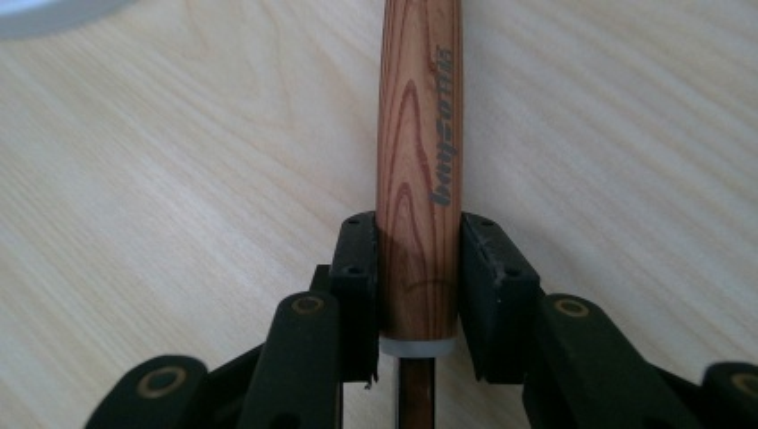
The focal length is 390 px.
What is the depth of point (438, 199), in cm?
8.5
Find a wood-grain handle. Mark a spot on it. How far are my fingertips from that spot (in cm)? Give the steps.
Where the fingertips would meet: pixel (408, 244), depth ≈ 11.2 cm
Wood-grain handle: pixel (422, 56), depth ≈ 8.6 cm
Forward = object depth − fingertip depth = 8.6 − 11.2 = -2.6 cm
Right of the fingertips ≈ 0.1 cm
Down from the fingertips ≈ -4.4 cm
Total distance = √(forward² + right² + down²) = √((-2.6)² + 0.1² + (-4.4)²) = 5.1 cm
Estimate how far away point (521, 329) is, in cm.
7.2
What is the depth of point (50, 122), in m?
0.13
